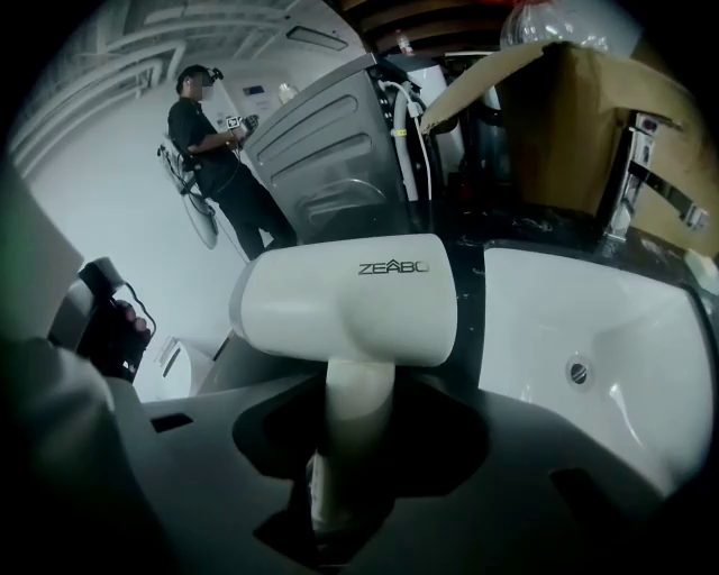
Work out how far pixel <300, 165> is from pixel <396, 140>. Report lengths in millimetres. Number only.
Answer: 296
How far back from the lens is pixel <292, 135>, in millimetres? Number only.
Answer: 362
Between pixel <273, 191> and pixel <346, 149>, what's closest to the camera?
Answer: pixel <346, 149>
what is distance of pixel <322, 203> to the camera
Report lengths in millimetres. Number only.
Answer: 534
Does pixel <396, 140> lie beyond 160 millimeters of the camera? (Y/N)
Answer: Y
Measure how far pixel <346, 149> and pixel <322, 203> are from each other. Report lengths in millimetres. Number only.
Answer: 209
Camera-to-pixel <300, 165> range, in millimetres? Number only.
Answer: 439
